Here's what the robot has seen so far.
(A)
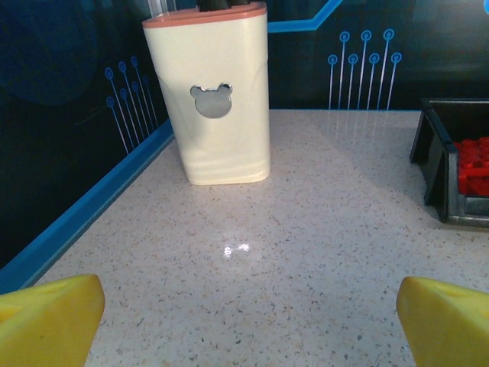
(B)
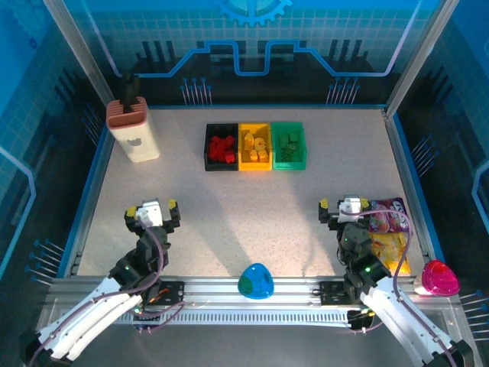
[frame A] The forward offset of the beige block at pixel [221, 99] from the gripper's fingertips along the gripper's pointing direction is 27 cm.
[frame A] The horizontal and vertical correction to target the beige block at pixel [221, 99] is 3 cm to the left and 0 cm up.
